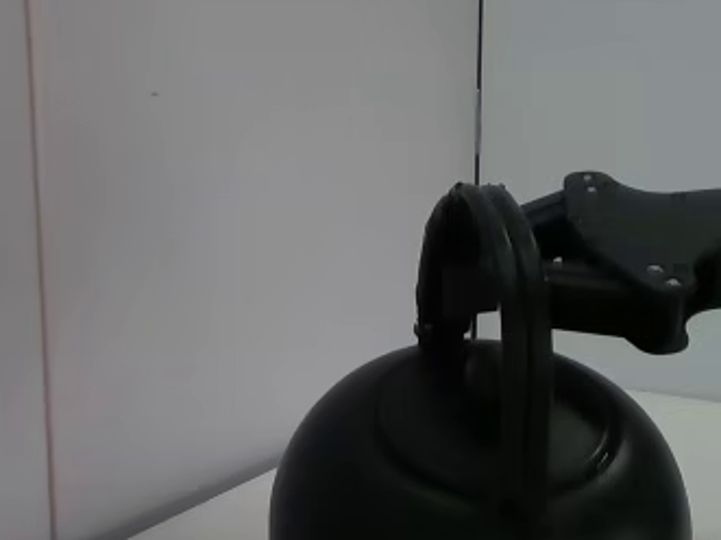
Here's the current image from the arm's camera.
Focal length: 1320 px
depth from camera for the teapot at (434,536)
Answer in mm. Answer in JSON.
Answer: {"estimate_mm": 357}
Measure the straight-line distance from the handle at (523,379) to the pale panelled wall at (214,123). Answer in mm. Answer in JSON.
Answer: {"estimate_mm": 369}
depth of the spot at (360,81)
Answer in mm. Answer in JSON.
Answer: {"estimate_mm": 799}
